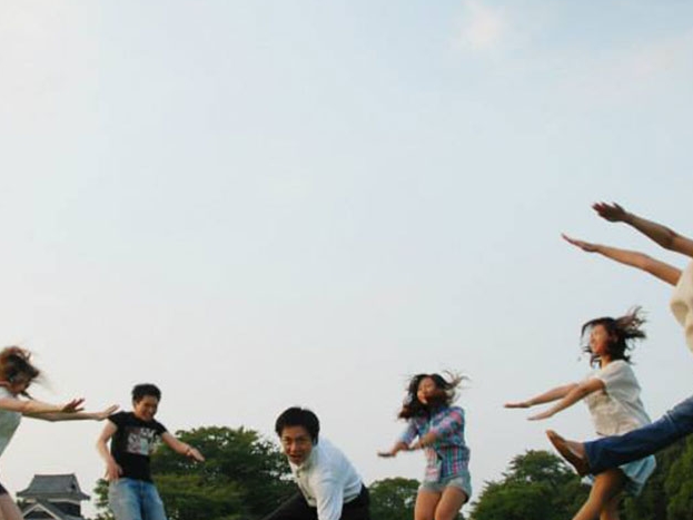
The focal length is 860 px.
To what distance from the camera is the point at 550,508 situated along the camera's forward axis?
7708 cm

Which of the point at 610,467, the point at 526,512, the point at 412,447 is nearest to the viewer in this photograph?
the point at 610,467

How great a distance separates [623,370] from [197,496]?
58101 millimetres

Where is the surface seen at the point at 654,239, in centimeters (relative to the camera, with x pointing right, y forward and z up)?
(180, 522, 12)

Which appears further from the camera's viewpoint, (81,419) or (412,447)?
(412,447)

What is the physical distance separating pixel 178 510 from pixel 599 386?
57.7m

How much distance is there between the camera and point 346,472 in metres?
6.59

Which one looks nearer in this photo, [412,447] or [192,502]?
[412,447]

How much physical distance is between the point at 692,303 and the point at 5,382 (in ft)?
17.5

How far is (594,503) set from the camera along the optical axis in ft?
20.5

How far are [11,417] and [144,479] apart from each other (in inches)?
104

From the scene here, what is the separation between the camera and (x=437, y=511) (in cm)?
770

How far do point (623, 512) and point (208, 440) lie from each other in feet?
108

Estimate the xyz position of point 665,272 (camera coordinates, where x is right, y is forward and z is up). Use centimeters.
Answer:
(203, 571, -8)

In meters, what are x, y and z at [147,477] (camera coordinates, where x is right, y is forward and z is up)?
(-2.22, 9.40, -2.42)

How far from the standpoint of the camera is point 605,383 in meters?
7.06

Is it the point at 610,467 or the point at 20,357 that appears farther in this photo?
the point at 20,357

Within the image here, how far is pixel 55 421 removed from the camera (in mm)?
6688

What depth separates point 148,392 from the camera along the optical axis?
9509 millimetres

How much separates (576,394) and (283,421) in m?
2.30

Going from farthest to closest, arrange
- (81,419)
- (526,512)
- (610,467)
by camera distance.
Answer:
(526,512) > (81,419) > (610,467)

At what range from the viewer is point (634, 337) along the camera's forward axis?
7.28 metres

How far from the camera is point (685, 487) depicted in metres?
51.2
